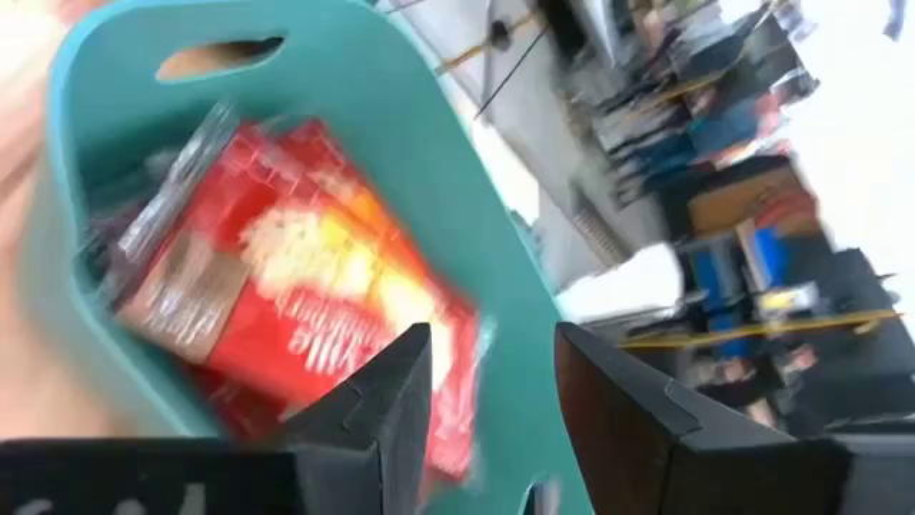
Relative to the jaws, the side-to-side position of the teal basket near (345,72) is 2.5 inches left.
In the camera picture, the vertical way to aim at the teal basket near (345,72) is up.
